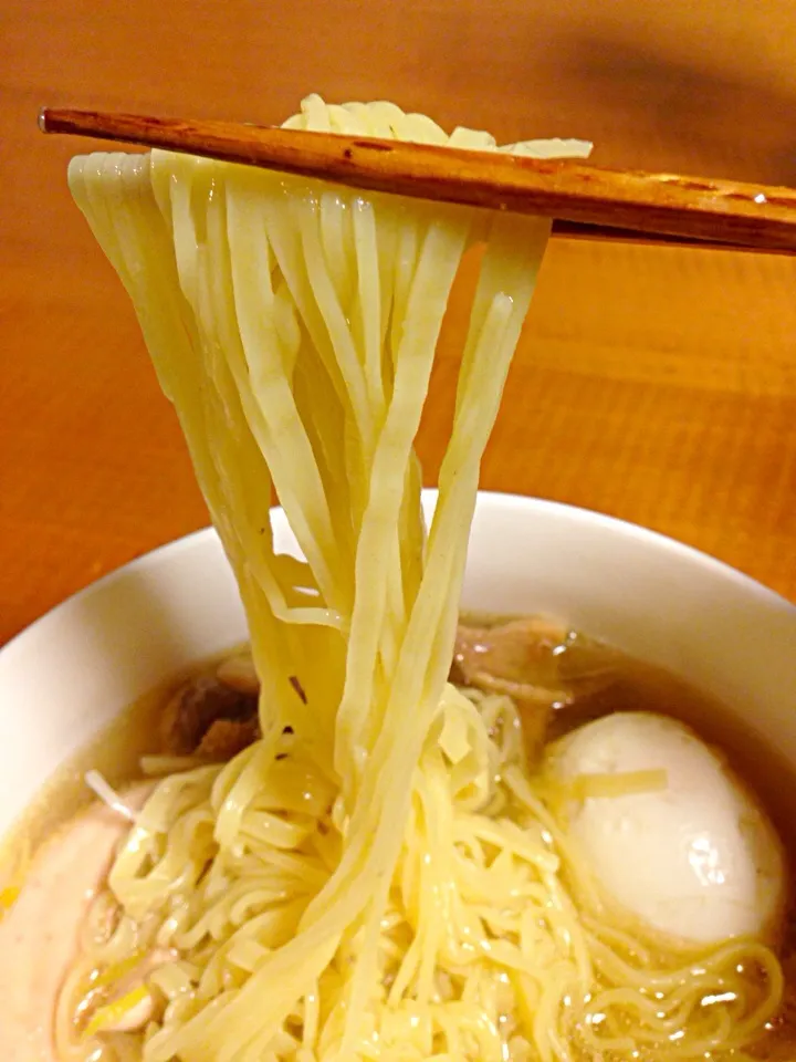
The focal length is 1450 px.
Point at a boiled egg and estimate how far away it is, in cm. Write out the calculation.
Location: (669, 830)
Opposite edges: (576, 730), (768, 936)
Apparent span = √((768 - 576)² + (936 - 730)²) = 282 px
Real span ≈ 5.0 cm
Distance from the camera = focal length × real span / apparent span = 1450 × 5.0 / 282 = 25.7 cm
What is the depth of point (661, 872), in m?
0.254
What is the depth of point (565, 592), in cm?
29.1
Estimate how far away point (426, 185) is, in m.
0.188
